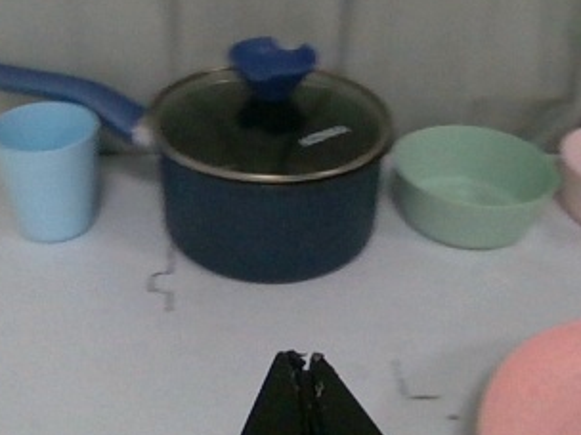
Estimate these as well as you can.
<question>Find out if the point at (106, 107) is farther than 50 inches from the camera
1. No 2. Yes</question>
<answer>1</answer>
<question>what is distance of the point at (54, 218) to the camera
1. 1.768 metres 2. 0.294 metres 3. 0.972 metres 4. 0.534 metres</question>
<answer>4</answer>
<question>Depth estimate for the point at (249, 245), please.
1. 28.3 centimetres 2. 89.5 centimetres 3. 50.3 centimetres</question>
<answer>3</answer>
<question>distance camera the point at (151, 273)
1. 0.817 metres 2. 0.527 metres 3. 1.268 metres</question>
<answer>2</answer>
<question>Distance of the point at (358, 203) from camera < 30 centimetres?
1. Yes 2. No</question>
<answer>2</answer>
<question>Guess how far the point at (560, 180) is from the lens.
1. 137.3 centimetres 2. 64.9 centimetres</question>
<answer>2</answer>
